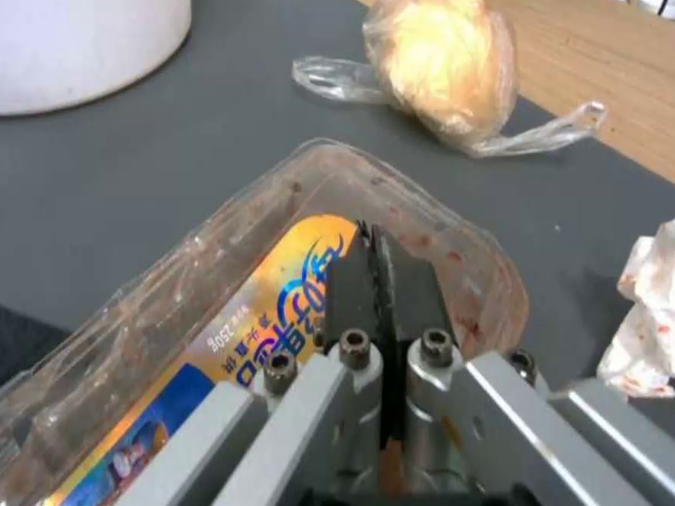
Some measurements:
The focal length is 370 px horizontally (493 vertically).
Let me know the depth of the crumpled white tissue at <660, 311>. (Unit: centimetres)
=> 13.9 cm.
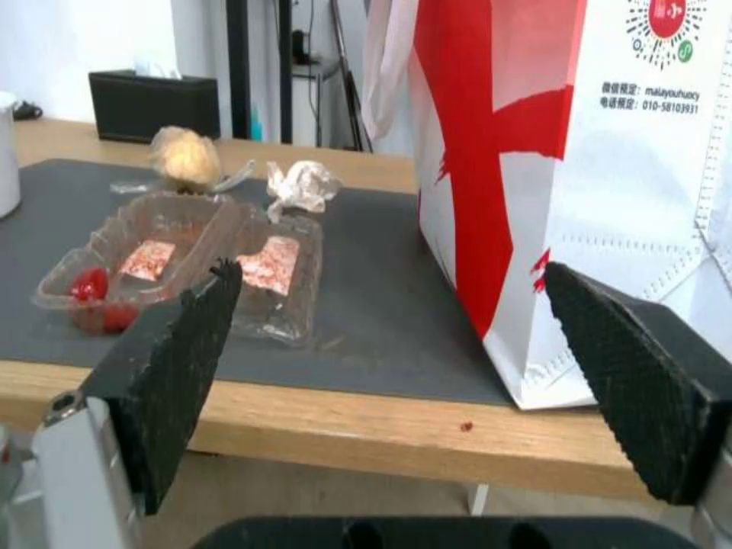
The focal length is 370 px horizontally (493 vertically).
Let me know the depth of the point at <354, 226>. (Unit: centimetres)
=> 50.1 cm.
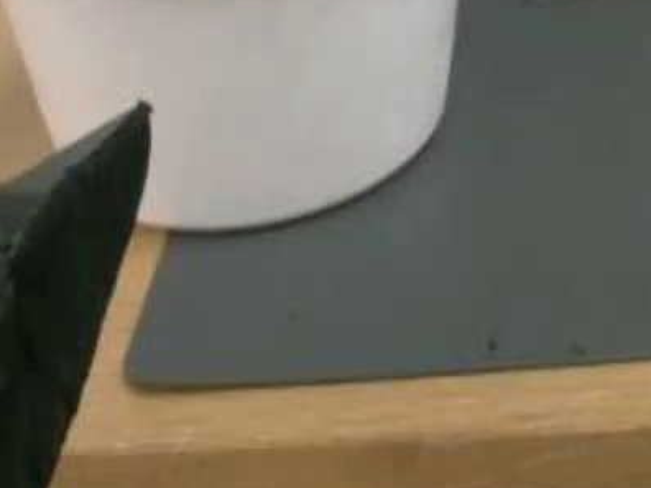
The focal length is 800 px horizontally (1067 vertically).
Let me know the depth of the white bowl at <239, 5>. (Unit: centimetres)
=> 27.2 cm.
